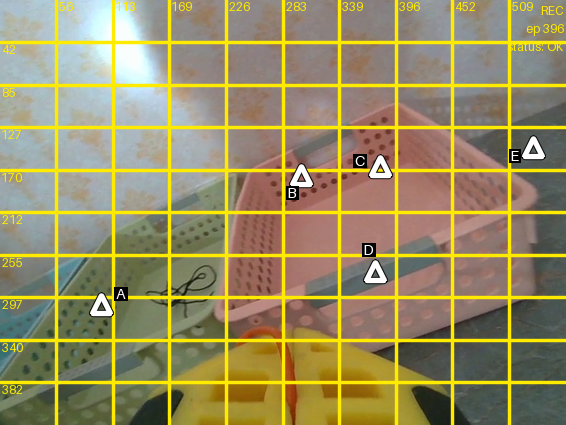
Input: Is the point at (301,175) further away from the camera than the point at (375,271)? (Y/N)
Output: Y
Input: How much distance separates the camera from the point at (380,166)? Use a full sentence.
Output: The distance from the camera to the point at (380,166) is 47.9 centimeters.
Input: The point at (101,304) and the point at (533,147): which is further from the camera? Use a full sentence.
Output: Between the point at (101,304) and the point at (533,147), the greater distance from the camera belongs to the point at (101,304).
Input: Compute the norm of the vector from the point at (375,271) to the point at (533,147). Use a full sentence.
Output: The real-world distance between the point at (375,271) and the point at (533,147) is approximately 29.8 centimeters.
